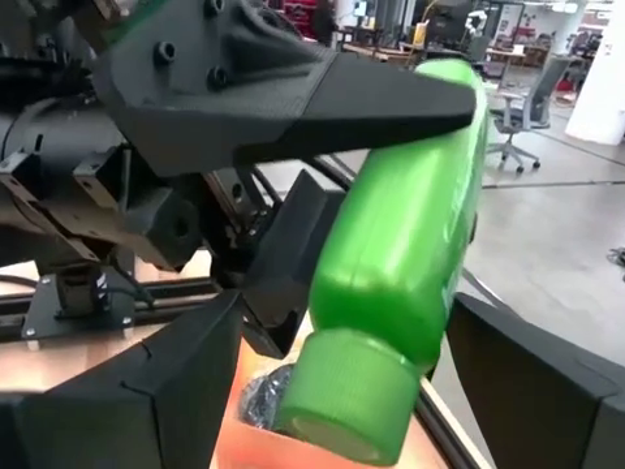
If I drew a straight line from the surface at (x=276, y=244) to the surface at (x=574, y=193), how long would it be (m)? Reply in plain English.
Around 4.86 meters, point to point.

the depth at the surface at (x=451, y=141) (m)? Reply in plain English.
It's roughly 0.09 meters from the lens.

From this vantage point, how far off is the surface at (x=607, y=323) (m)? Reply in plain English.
I'd estimate 2.32 meters.

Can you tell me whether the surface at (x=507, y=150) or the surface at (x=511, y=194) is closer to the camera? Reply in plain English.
The surface at (x=511, y=194) is closest.

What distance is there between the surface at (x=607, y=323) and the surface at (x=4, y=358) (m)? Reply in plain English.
They're about 2.71 meters apart.

